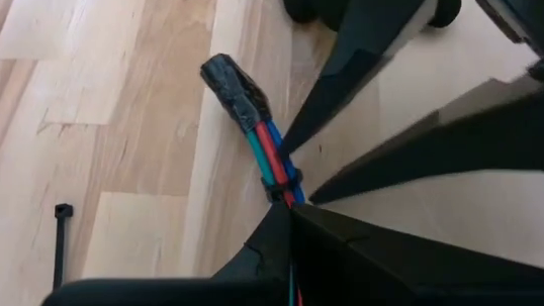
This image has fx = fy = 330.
* **lens-to-pixel x=152, y=122 distance:** 6.3 in.
* **pixel x=100, y=239 camera range:** 5.5 in.
* **camera depth of pixel x=220, y=157:** 6.0 in.
* **pixel x=389, y=111 camera depth:** 6.3 in.
* **point-to-point distance pixel x=152, y=122–pixel x=100, y=239:** 2.3 in.
